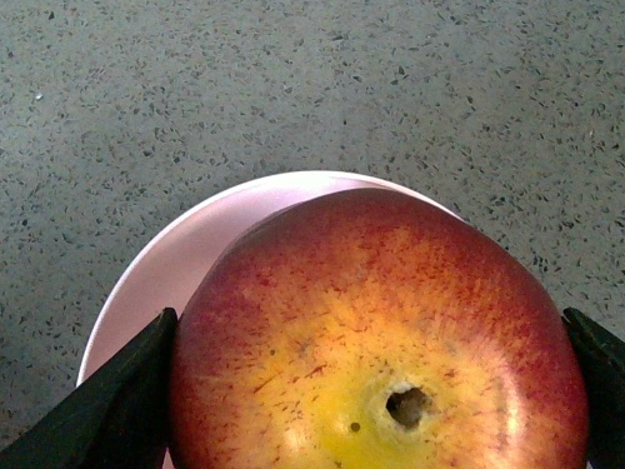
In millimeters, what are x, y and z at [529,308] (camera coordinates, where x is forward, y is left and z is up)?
(76, -33, -11)

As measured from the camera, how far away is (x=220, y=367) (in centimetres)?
7.3

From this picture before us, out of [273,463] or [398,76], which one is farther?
[398,76]

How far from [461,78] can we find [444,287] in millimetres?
150

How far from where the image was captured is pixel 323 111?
198mm

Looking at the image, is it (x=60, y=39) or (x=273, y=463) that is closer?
(x=273, y=463)

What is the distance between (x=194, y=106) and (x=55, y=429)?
6.18 inches

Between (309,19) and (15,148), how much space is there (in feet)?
0.441

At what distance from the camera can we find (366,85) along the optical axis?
200 millimetres

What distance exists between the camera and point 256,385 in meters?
0.070

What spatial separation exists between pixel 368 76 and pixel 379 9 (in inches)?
1.43

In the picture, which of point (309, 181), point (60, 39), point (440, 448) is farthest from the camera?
point (60, 39)

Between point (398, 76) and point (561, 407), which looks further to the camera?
point (398, 76)

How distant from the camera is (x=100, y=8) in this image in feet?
0.746

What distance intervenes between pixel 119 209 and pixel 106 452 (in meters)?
0.138

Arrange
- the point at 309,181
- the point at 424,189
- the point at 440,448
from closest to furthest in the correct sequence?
1. the point at 440,448
2. the point at 309,181
3. the point at 424,189

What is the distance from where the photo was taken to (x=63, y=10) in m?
0.229

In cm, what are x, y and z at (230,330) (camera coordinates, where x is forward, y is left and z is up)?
(7.5, 1.2, -1.4)

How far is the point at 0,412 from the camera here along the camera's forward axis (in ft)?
0.540

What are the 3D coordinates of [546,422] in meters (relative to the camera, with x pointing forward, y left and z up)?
(0.069, -0.033, -0.026)

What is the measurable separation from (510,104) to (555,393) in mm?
148

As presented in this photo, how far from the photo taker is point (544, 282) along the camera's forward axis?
169 millimetres

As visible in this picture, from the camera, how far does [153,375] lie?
80 millimetres
